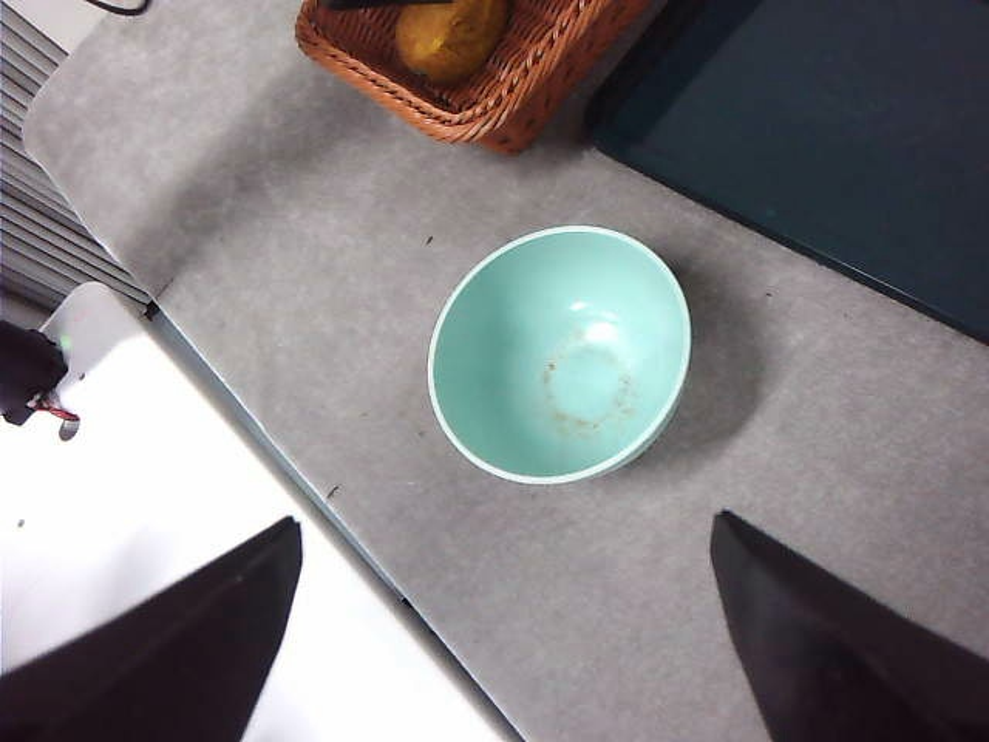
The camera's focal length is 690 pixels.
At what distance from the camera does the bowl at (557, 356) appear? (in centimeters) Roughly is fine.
36
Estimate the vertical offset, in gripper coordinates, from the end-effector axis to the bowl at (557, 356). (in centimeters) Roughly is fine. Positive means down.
5
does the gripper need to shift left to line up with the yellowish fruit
yes
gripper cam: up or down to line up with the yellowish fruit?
up
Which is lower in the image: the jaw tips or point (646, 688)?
point (646, 688)
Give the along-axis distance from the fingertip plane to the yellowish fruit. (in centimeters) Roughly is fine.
35
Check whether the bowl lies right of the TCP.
yes
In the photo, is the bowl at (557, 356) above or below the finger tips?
above
